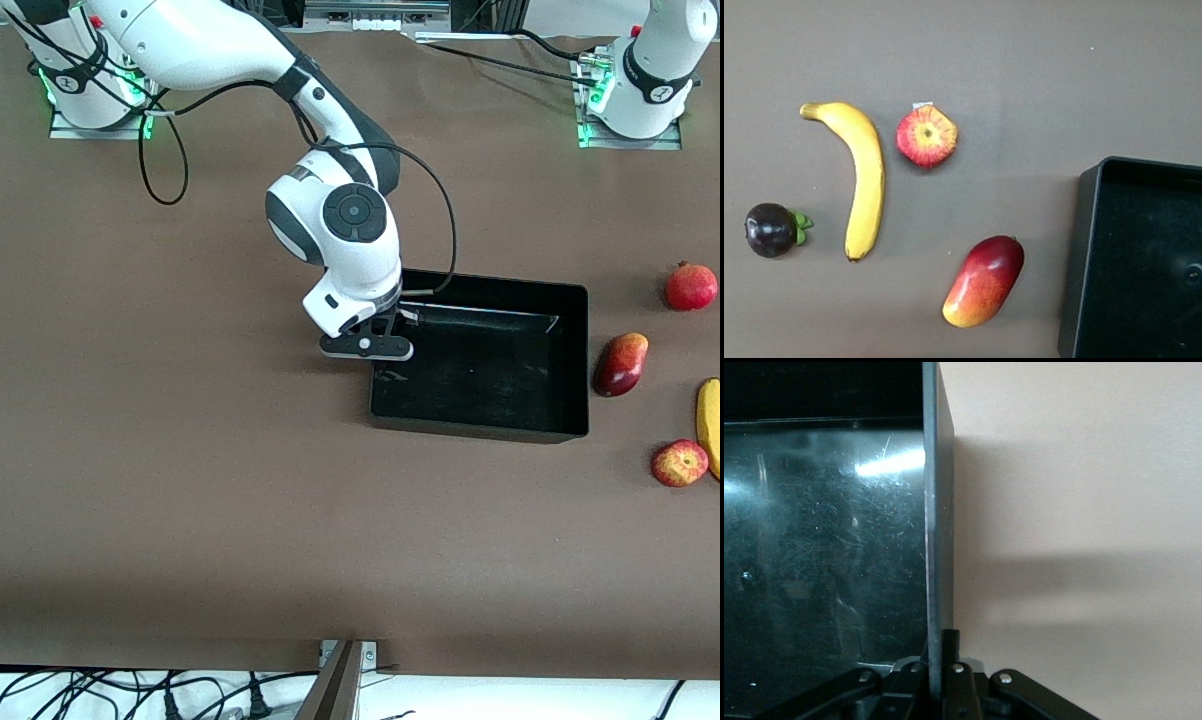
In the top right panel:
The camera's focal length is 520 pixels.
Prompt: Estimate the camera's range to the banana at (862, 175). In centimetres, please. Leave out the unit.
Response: 58.7

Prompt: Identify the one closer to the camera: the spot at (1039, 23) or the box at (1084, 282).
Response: box at (1084, 282)

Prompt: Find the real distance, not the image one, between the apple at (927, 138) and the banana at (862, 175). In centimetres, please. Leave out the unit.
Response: 8.6

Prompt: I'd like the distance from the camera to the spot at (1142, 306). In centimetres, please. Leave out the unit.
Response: 62.1

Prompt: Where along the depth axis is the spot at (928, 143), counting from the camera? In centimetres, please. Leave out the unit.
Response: 57.1

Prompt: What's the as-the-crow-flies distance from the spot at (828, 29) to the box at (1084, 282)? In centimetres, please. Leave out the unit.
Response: 40.9

